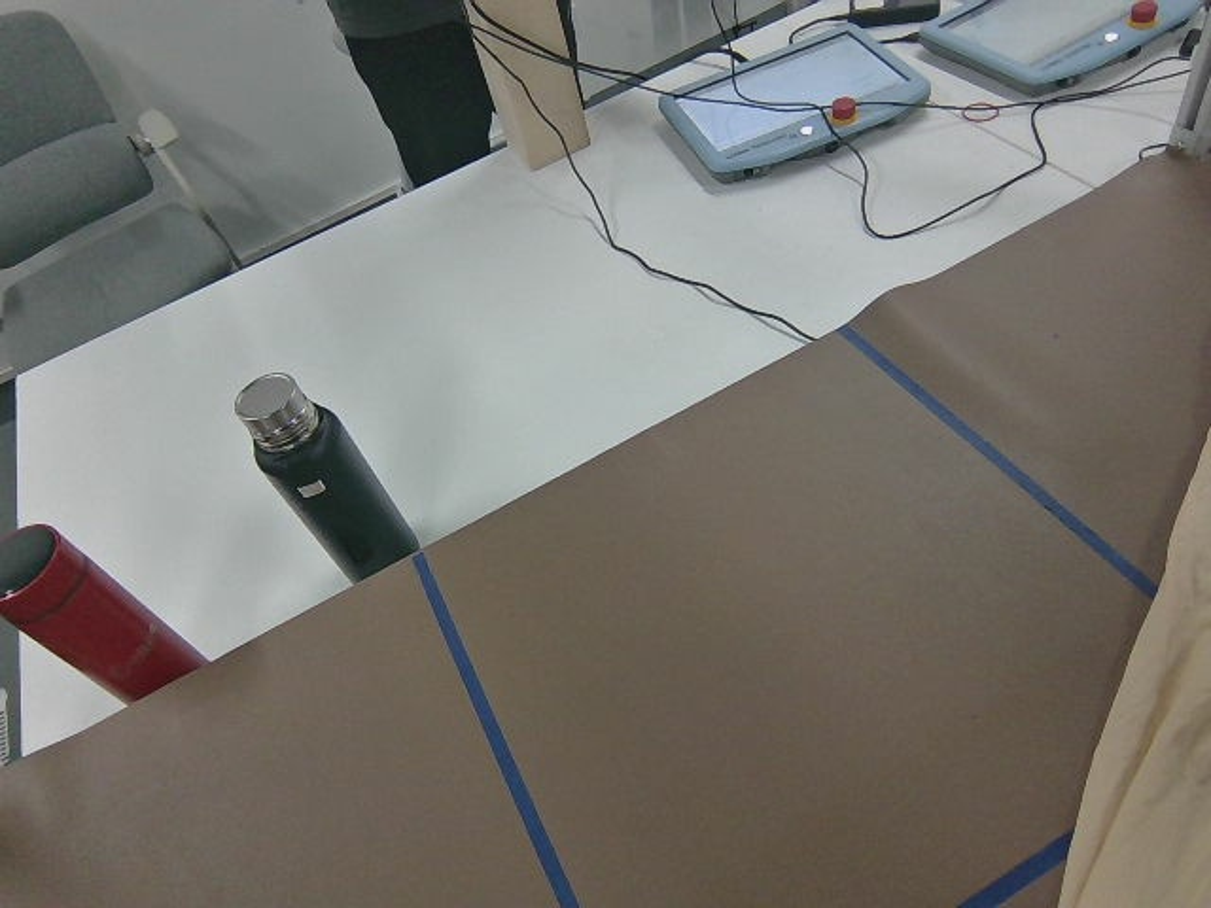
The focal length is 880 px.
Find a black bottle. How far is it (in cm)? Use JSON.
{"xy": [332, 483], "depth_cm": 67.6}
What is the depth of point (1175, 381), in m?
0.643
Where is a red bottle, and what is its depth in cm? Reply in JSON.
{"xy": [86, 613], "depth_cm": 61.6}
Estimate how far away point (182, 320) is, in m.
1.149
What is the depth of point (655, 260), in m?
1.028
